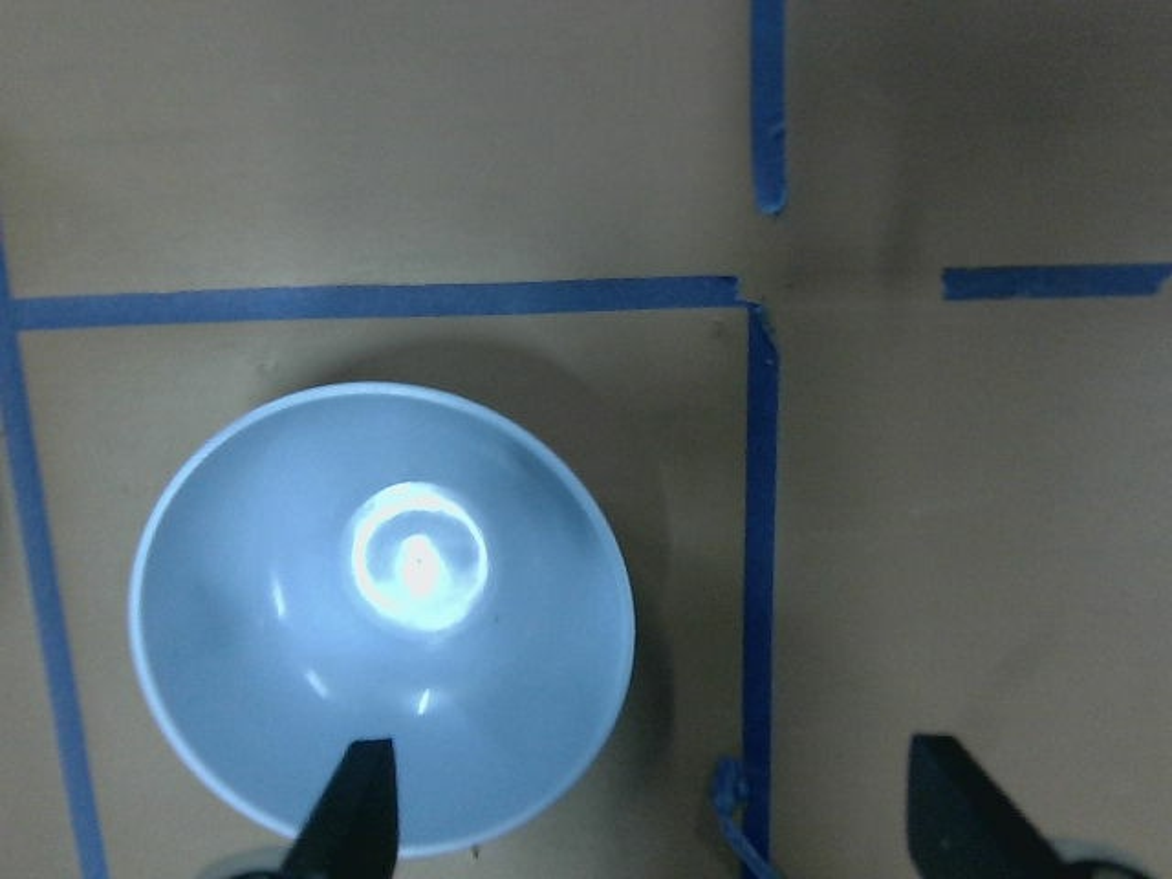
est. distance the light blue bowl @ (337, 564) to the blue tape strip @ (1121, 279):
263 mm
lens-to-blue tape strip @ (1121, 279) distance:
261 mm
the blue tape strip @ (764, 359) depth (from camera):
265 mm
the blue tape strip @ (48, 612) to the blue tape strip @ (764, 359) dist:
252 mm
